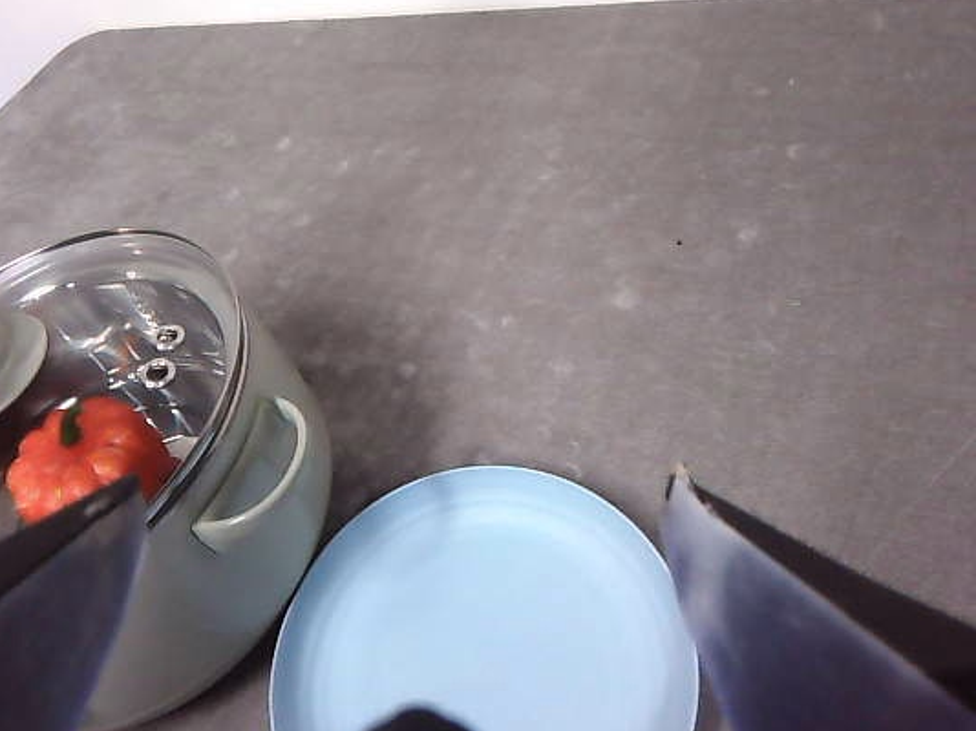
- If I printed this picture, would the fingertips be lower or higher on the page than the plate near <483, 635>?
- Higher.
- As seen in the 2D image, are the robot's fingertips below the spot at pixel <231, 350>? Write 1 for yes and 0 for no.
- 1.
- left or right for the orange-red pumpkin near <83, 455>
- Left.
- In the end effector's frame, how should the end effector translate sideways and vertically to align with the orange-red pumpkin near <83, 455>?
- 6.4 inches left; 5.4 inches down.
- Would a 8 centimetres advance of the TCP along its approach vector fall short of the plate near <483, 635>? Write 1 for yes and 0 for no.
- 1
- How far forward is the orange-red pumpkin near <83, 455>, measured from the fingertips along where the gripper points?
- Roughly 10.0 inches.
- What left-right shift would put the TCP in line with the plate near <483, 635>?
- 1.5 inches right.
